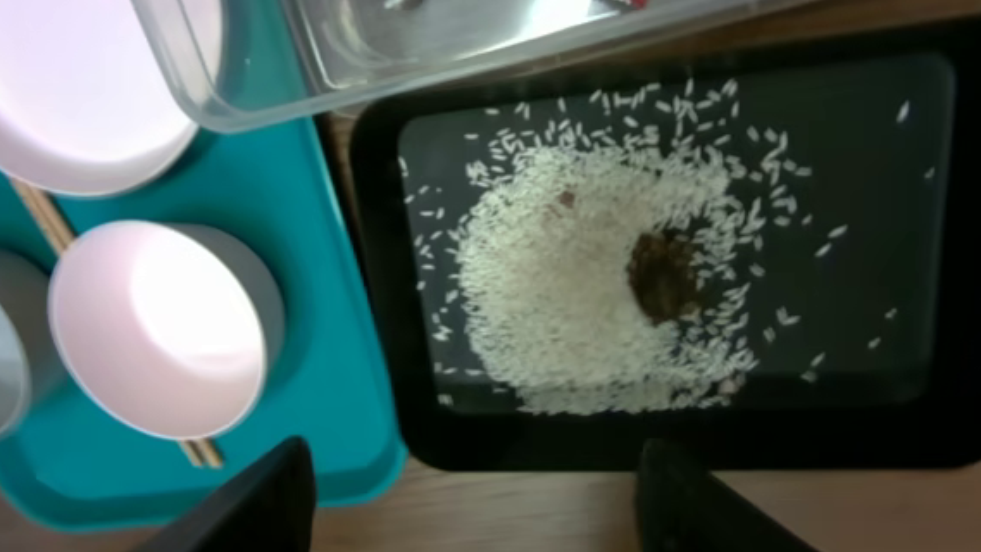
The left/right gap between the gripper fingers and the black tray at [912, 409] measures 0.21 metres to the right.
The forward distance from the fingertips along the approach axis to the black tray at [912, 409] is 0.15 metres.
